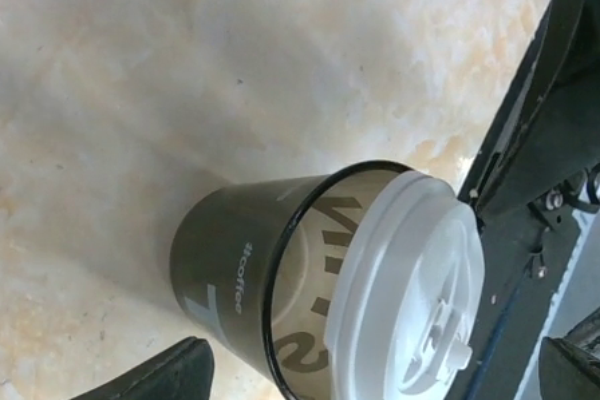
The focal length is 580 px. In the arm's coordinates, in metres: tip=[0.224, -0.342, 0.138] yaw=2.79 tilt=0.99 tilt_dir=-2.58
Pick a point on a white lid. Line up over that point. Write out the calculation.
White lid: at (409, 284)
Where the gripper would land: (323, 340)
Gap right in the image ≈ 0.021 m
Gap up in the image ≈ 0.015 m
Image right, in the arm's axes = (cos(yaw), sin(yaw)) = (cos(2.79), sin(2.79)) = (-0.939, 0.344)
Image up, in the arm's axes = (-sin(yaw), cos(yaw)) = (-0.344, -0.939)
Move = gap right × image right + gap up × image up = 0.021 × (-0.939, 0.344) + 0.015 × (-0.344, -0.939) = (-0.025, -0.007) m
Goal = tip + move = (0.224, -0.342) + (-0.025, -0.007) = (0.199, -0.349) m
Distance to move = √((-0.025)² + (-0.007)²) = 0.026 m
Lined up before the move (within 0.02 m)? 0.026 ≥ 0.02, so no
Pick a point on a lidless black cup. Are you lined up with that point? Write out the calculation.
Lidless black cup: at (263, 237)
Where the gripper would land: (323, 340)
Gap right in the image ≈ -0.004 m
Gap up in the image ≈ 0.028 m
Image right, in the arm's axes = (cos(yaw), sin(yaw)) = (cos(2.79), sin(2.79)) = (-0.939, 0.344)
Image up, in the arm's axes = (-sin(yaw), cos(yaw)) = (-0.344, -0.939)
Move = gap right × image right + gap up × image up = -0.004 × (-0.939, 0.344) + 0.028 × (-0.344, -0.939) = (-0.006, -0.028) m
Goal = tip + move = (0.224, -0.342) + (-0.006, -0.028) = (0.218, -0.370) m
Distance to move = √((-0.006)² + (-0.028)²) = 0.029 m
Lined up (within 0.02 m)? 0.029 ≥ 0.02, so no
